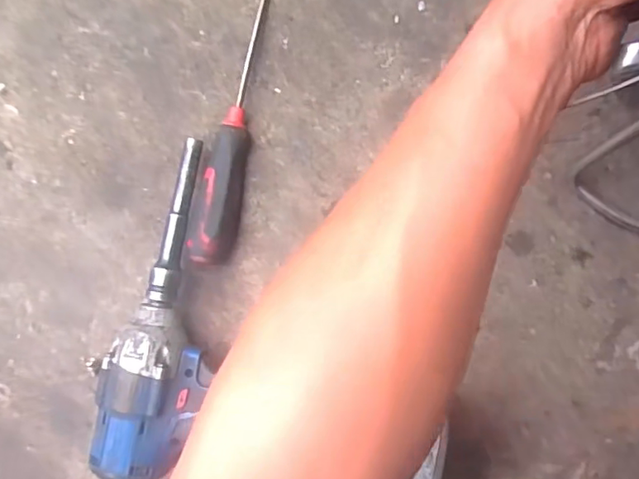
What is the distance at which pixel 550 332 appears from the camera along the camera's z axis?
1.387ft

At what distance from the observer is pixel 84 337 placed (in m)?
0.46

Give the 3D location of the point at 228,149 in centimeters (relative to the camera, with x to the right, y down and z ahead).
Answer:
(-7.0, -7.0, 42.6)

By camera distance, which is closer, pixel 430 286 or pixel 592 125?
pixel 430 286

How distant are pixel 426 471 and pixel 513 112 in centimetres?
24.4

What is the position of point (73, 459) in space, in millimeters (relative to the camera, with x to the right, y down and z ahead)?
(-196, 176, 452)

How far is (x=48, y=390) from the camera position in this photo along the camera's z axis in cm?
46.2

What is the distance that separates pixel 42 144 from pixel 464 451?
419 millimetres

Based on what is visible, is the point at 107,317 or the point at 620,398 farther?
the point at 107,317

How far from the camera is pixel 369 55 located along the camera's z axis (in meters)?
0.44

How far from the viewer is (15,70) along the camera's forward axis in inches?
18.17

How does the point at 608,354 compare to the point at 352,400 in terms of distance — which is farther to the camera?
the point at 608,354

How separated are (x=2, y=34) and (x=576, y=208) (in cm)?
48.9

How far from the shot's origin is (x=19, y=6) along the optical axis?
1.518 feet

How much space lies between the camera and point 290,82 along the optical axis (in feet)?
1.47

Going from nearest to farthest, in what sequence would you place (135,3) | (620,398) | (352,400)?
1. (352,400)
2. (620,398)
3. (135,3)

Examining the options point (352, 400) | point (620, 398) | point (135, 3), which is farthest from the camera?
point (135, 3)

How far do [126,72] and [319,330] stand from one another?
0.36 m

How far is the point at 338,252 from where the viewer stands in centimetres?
19.3

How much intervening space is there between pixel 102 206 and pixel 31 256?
73 mm

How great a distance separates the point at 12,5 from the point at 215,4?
17.3 centimetres

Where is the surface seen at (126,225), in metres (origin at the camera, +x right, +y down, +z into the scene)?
(-0.158, -0.012, 0.457)

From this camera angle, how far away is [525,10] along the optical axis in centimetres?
20.2
